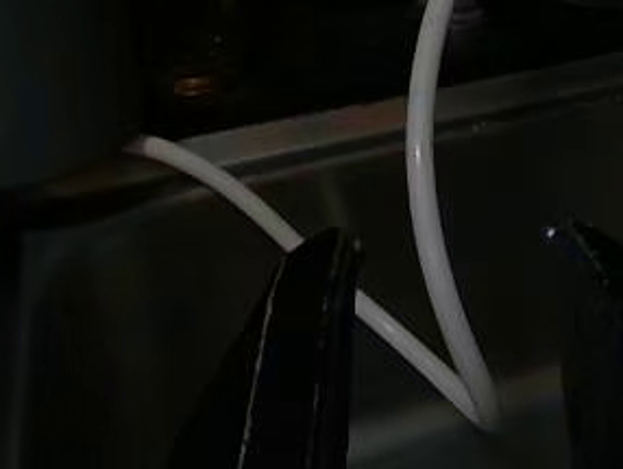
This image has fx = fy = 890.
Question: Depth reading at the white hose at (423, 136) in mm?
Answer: 321 millimetres

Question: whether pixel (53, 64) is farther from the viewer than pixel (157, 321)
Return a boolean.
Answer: false

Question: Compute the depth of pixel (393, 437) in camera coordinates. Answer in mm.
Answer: 505 millimetres

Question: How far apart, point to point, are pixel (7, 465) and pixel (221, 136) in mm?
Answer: 184 millimetres

